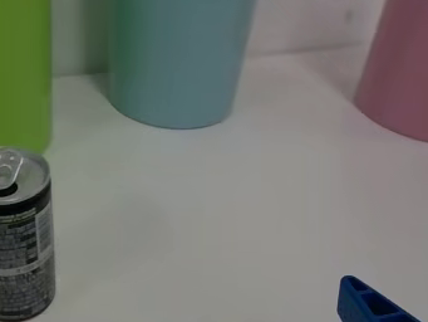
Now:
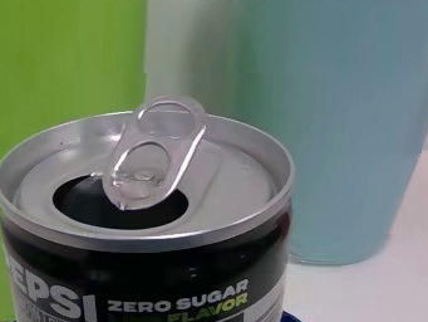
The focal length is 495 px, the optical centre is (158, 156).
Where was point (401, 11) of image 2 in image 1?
out of view
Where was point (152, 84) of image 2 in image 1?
[59, 10]
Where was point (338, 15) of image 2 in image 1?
out of view
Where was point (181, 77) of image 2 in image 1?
[81, 3]
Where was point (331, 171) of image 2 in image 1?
[188, 60]
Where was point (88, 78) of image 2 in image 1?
out of view
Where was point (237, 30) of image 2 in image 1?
out of view
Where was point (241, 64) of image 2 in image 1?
out of view
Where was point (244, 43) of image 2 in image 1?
out of view
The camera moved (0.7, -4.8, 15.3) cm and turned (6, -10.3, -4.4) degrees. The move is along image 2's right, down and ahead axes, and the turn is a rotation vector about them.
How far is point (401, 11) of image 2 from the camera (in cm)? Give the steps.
Same point in image 1: out of view, so can't triangulate
Estimated depth ≈ 27.4 cm
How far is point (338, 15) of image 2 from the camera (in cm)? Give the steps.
Same point in image 1: out of view, so can't triangulate
Estimated depth ≈ 28.2 cm
